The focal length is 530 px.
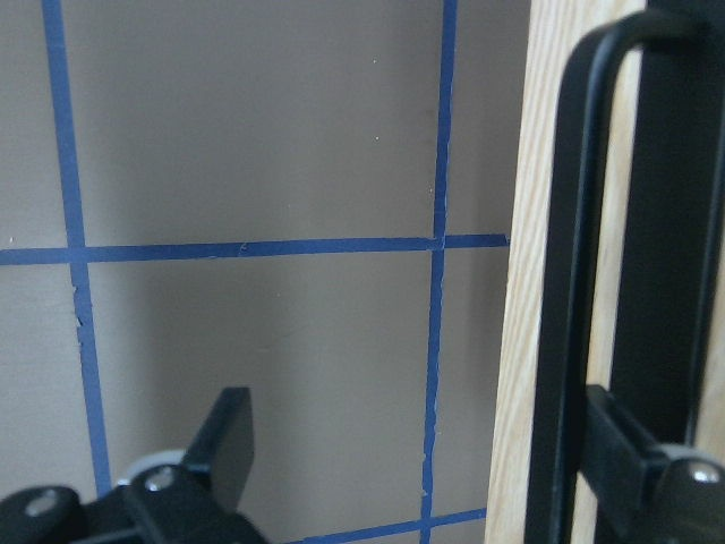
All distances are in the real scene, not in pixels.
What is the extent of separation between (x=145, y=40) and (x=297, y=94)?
9.3 cm

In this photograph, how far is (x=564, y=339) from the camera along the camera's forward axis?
5.04 inches

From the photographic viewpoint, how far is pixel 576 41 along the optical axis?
0.575 feet

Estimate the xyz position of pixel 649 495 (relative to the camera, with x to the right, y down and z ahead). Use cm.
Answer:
(5.4, 4.4, 10.2)

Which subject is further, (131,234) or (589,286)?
(131,234)

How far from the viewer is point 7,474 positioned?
34.6 cm

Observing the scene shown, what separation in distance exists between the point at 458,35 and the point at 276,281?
0.207m

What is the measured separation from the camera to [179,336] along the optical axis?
35.5cm

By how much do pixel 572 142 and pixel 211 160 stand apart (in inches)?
10.37

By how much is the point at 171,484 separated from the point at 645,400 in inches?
4.70

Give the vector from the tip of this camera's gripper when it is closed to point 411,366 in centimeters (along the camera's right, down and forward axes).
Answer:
(1.9, 3.5, 24.6)

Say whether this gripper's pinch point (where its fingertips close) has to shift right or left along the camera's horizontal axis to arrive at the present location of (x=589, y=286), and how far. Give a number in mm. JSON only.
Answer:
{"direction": "right", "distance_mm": 40}

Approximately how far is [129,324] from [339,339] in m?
0.141

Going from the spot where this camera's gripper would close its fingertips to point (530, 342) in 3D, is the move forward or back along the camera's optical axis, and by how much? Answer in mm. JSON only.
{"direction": "forward", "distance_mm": 41}

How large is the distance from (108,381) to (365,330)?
0.176 meters

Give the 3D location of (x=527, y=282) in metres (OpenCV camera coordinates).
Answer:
(0.059, 0.005, 0.201)

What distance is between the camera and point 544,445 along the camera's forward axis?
0.138m

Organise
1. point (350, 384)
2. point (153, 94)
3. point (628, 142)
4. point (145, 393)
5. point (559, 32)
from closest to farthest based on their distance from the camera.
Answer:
point (628, 142) → point (559, 32) → point (153, 94) → point (145, 393) → point (350, 384)

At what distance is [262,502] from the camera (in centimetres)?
39.8

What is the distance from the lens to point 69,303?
0.333m

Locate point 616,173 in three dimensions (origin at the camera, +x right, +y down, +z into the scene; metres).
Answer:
(0.072, -0.028, 0.155)

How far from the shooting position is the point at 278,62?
1.092ft

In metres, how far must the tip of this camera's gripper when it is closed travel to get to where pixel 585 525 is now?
0.061

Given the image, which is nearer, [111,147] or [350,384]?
[111,147]

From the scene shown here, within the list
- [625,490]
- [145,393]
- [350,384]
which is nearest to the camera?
[625,490]

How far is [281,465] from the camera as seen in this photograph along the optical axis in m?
0.395
